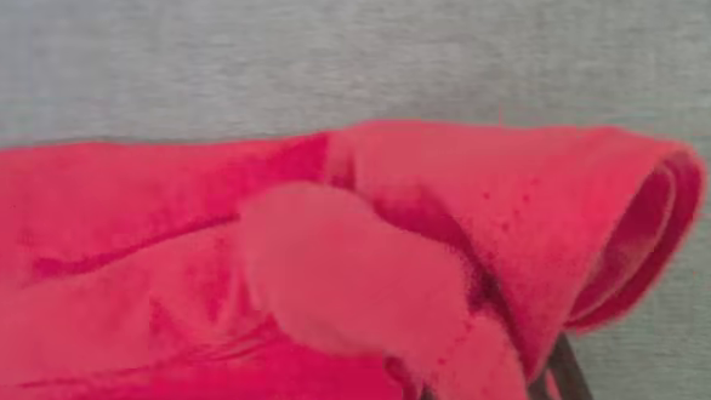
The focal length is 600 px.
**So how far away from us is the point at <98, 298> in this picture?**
~17.4 cm

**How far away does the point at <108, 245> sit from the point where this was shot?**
~18.0 cm

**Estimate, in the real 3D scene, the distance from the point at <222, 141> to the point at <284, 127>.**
~1.8 cm

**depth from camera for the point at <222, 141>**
~17.9 cm

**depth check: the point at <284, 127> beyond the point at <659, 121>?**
yes

